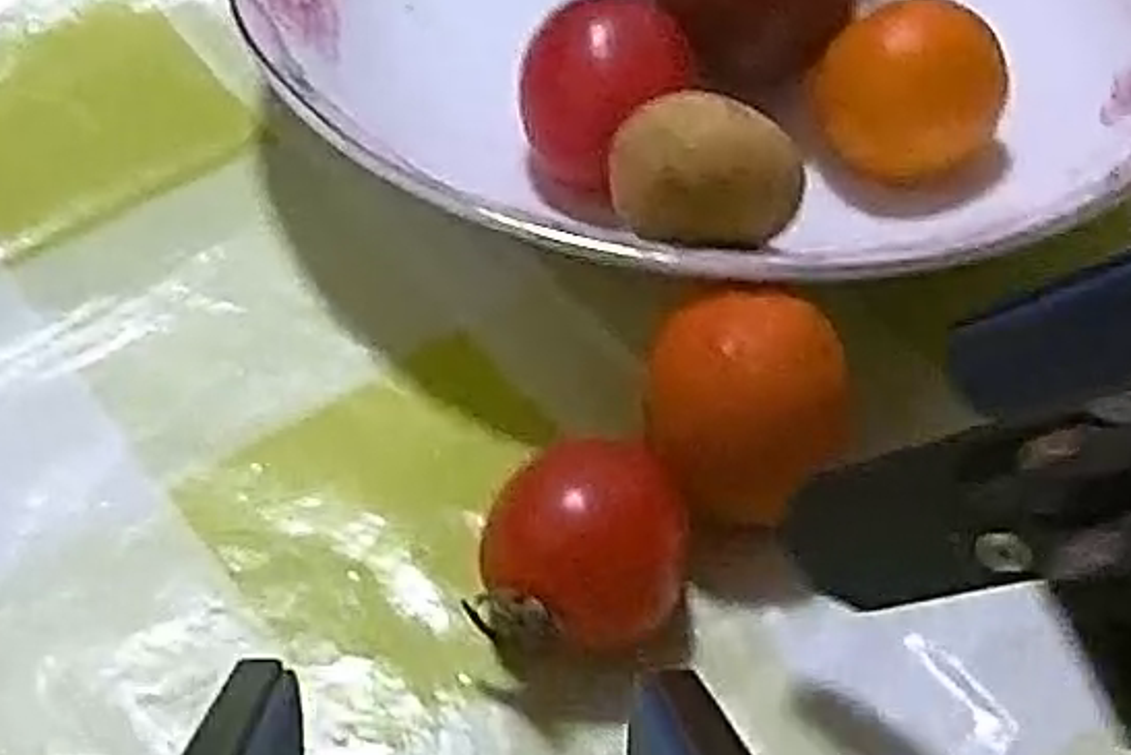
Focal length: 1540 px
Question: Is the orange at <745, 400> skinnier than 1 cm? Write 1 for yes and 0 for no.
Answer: 0

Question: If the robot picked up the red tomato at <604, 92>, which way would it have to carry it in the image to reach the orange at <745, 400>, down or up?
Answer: Down

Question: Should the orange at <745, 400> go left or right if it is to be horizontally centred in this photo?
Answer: Left

